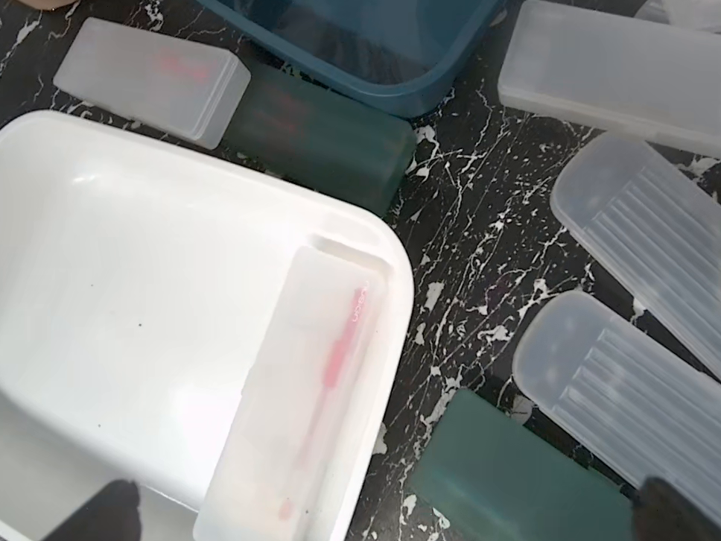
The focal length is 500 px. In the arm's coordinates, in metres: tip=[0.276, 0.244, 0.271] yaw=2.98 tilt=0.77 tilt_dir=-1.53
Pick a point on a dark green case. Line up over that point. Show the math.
Dark green case: pixel (326, 138)
Going straight down, the gripper lands at: (460, 419)
Offset right in the picture ≈ -0.094 m
Offset up in the picture ≈ 0.183 m
Picture right, in the arm's axes = (cos(yaw), sin(yaw)) = (cos(2.98), sin(2.98)) = (-0.987, 0.161)
Picture up, in the arm's axes = (-sin(yaw), cos(yaw)) = (-0.161, -0.987)
Move = offset right · picture right + offset up · picture up = -0.094 · (-0.987, 0.161) + 0.183 · (-0.161, -0.987) = (0.063, -0.196) m
New position = tip + move = (0.276, 0.244) + (0.063, -0.196) = (0.339, 0.048) m
Distance to move = √(0.063² + (-0.196)²) = 0.206 m
Lined up before moving (within 0.02 m)? 0.206 ≥ 0.02, so no
